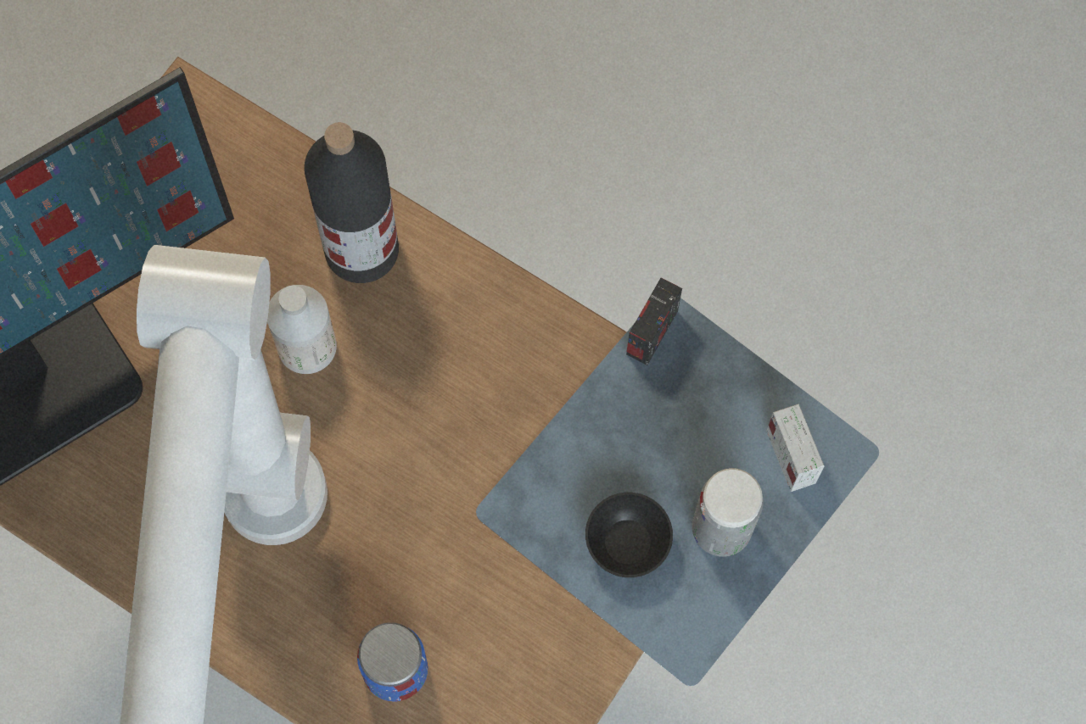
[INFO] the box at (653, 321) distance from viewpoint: 2.3 m
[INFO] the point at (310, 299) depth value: 2.3 m
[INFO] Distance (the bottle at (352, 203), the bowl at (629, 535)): 0.5 m
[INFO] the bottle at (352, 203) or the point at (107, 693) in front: the bottle at (352, 203)
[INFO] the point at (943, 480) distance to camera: 3.2 m
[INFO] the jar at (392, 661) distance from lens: 2.2 m
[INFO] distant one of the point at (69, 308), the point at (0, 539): the point at (0, 539)
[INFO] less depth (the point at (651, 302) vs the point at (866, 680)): the point at (651, 302)
